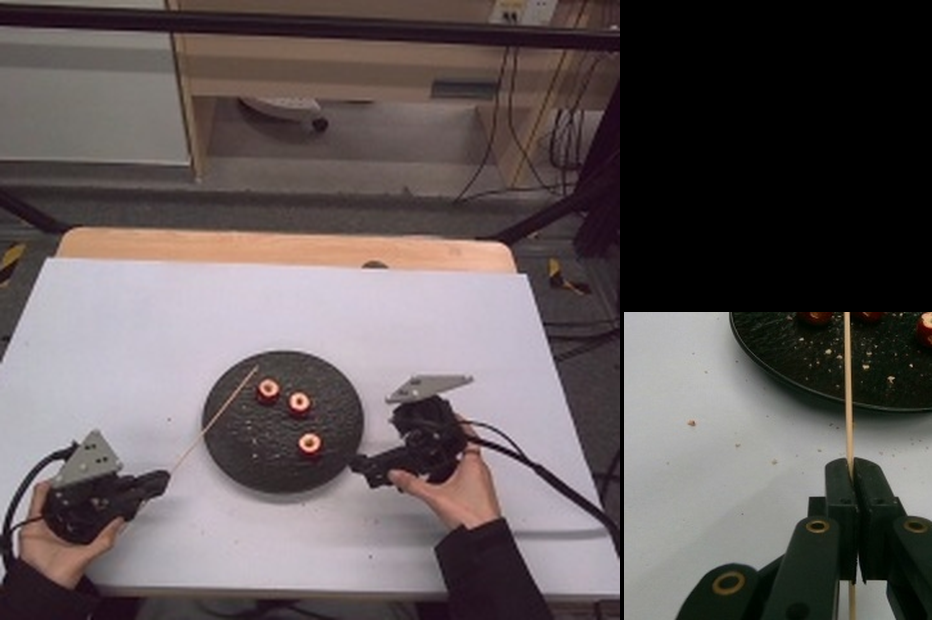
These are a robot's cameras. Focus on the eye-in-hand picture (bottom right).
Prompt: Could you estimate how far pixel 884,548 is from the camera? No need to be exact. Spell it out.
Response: Seven centimetres

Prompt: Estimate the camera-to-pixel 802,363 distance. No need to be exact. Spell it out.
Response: Nineteen centimetres

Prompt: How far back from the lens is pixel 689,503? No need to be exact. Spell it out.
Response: Fifteen centimetres

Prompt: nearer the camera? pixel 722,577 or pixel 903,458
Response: Pixel 722,577

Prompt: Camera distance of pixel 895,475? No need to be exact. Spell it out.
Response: Fifteen centimetres

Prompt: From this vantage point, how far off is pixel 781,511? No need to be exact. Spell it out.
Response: Fourteen centimetres

